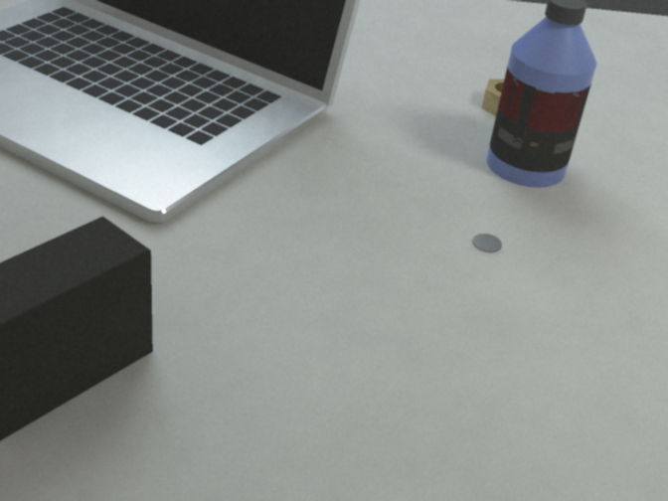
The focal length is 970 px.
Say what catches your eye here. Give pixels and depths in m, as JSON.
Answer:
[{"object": "bottle", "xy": [543, 98], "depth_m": 0.757}, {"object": "box", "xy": [47, 324], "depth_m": 0.522}, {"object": "coin", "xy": [487, 243], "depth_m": 0.732}]

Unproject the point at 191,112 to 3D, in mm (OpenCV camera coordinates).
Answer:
(-120, -116, 821)

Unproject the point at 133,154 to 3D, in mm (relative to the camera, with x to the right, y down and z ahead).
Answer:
(-156, -75, 762)

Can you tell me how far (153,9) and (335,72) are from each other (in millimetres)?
205

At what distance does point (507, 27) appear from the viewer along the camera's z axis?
3.495 ft

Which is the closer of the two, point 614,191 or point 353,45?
point 614,191

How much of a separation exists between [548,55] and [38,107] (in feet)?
1.356

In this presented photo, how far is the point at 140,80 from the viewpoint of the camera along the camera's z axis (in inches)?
33.77

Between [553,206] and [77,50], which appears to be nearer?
[553,206]

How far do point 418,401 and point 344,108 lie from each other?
36.3cm

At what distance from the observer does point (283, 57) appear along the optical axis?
871 mm

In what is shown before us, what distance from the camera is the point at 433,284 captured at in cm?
68.8

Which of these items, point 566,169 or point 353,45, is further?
point 353,45

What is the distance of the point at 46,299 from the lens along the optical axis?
20.27 inches

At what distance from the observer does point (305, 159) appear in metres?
0.805

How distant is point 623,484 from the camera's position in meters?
0.558

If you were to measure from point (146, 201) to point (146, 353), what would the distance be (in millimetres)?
152

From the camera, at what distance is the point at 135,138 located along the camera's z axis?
78.1 centimetres
